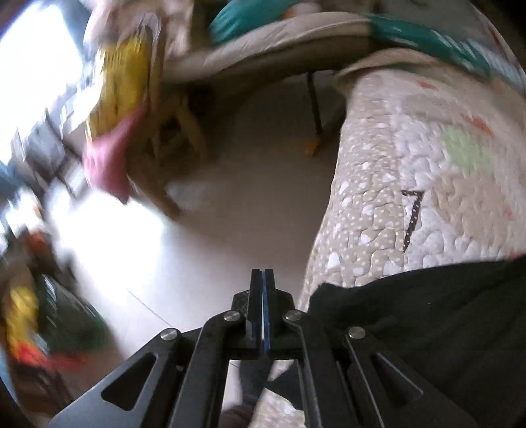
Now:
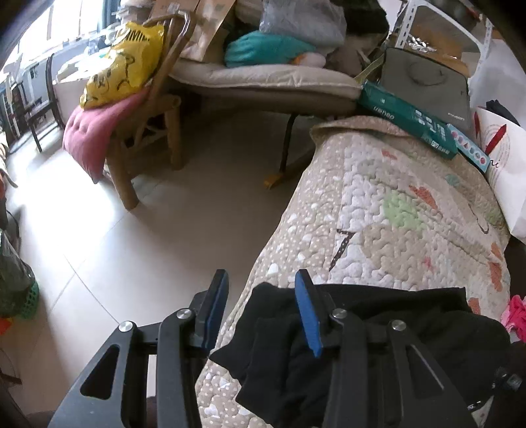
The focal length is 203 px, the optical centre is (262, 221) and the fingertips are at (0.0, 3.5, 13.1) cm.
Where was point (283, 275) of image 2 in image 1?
[347, 268]
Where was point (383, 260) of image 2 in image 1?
[464, 222]
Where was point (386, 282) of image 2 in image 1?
[472, 251]
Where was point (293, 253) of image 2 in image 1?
[354, 235]
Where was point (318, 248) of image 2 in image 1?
[385, 221]
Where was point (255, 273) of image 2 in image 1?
[313, 268]
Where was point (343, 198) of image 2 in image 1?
[398, 148]
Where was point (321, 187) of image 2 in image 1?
[368, 140]
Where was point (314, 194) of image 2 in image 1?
[362, 151]
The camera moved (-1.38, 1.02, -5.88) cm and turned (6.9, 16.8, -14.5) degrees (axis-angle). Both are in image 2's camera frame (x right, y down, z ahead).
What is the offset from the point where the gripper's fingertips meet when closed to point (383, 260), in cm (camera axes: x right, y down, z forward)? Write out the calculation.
Match in image 1: (464, 222)
Lens distortion: too large to triangulate
Depth ≈ 21.6 cm
Right of the camera ≈ 15.0 cm
Down from the camera ≈ 4.8 cm
From the fingertips = (right, down, depth) − fingertips = (15.0, 4.8, 21.6) − (0.0, 3.5, 13.1) = (15.0, 1.3, 8.5) cm
Between the fingers? no
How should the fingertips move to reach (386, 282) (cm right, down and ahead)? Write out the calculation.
Match in image 1: (472, 251)
Lens distortion: too large to triangulate
Depth ≈ 19.8 cm
Right of the camera ≈ 14.6 cm
Down from the camera ≈ 7.1 cm
From the fingertips = (right, down, depth) − fingertips = (14.6, 7.1, 19.8) − (0.0, 3.5, 13.1) = (14.6, 3.6, 6.7) cm
Between the fingers? no
